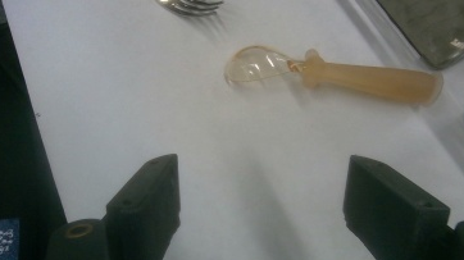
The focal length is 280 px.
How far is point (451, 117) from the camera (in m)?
0.171
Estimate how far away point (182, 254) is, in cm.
15.3
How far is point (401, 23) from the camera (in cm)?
18.1
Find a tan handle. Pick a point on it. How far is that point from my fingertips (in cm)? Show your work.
Where the fingertips would meet: at (258, 175), depth ~ 11.2 cm
Tan handle: at (405, 86), depth ~ 16.3 cm
Ahead = object depth - fingertip depth = 16.3 - 11.2 = 5.1 cm
Right of the fingertips ~ 9.1 cm
Down from the fingertips ~ -4.8 cm
Total distance = sqrt(ahead**2 + right**2 + down**2) = sqrt(5.1**2 + 9.1**2 + (-4.8)**2) = 11.5 cm
